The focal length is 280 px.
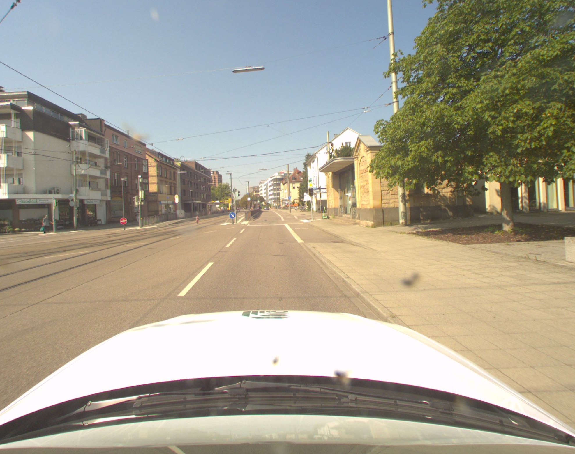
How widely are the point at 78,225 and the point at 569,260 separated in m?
39.8

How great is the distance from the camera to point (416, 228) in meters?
14.4

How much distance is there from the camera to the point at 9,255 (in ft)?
35.8

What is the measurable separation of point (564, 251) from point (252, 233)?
43.0ft

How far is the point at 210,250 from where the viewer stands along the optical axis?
1034cm

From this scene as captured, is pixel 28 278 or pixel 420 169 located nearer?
pixel 28 278

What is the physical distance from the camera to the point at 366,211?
56.8 feet

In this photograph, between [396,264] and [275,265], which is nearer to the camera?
[396,264]

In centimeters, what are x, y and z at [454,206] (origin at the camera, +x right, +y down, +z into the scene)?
(907, -117, 1645)

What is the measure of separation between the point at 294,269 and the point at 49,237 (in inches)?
940

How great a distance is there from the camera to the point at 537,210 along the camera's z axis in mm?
18026

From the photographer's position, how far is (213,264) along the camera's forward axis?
7489 mm

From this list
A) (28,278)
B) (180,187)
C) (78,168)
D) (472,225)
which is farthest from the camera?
(180,187)

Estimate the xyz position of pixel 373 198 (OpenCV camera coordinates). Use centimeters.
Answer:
(462, -158, 1600)

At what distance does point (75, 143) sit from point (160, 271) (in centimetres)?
3381

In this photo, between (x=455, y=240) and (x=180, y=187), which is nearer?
(x=455, y=240)

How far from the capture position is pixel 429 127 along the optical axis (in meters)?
10.1

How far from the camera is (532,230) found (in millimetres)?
11579

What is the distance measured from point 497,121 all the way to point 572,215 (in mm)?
12904

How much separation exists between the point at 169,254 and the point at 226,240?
12.3 feet

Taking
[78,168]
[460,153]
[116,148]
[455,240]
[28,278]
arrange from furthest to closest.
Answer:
[116,148] > [78,168] > [455,240] > [460,153] > [28,278]

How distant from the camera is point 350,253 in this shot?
28.9ft

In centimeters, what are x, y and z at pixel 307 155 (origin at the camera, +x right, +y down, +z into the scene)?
(537, -2017, 7940)
